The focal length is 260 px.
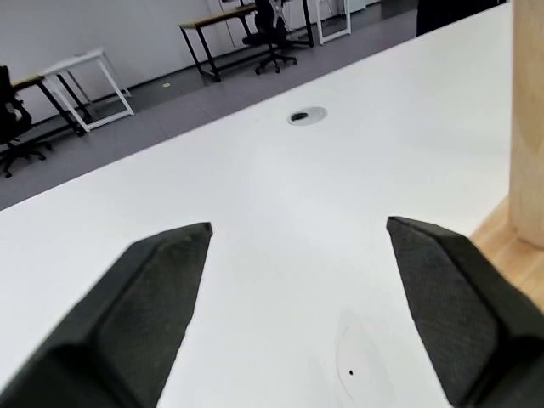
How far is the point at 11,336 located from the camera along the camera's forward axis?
21.3cm

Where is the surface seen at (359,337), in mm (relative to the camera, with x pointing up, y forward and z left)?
(-74, 157, -46)

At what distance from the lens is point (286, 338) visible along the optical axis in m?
0.166

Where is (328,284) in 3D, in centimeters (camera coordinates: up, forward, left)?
(-4.9, 18.8, -3.3)

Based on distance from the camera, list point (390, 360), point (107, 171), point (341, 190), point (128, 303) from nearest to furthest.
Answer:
point (128, 303), point (390, 360), point (341, 190), point (107, 171)

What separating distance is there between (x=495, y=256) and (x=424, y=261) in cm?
13.9

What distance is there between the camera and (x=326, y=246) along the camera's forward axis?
8.41 inches

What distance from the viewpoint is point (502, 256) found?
168mm

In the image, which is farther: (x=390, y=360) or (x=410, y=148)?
(x=410, y=148)

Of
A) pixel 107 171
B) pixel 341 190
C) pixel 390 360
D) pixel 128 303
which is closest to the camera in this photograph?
pixel 128 303

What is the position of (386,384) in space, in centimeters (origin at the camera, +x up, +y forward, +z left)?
(-9.0, 13.8, -5.5)

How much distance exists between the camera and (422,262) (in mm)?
75

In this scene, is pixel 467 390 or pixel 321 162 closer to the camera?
pixel 467 390

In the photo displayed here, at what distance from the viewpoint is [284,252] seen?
21.8 cm

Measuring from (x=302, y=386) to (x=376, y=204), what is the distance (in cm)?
16.2

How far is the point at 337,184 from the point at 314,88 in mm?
312

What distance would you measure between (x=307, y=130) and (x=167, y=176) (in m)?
0.214

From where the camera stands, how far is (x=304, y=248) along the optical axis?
0.711ft

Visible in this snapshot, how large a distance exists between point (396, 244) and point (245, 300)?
0.131 meters

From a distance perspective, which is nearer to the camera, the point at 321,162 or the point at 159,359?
the point at 159,359

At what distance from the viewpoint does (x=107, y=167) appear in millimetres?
424

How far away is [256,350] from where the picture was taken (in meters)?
0.164
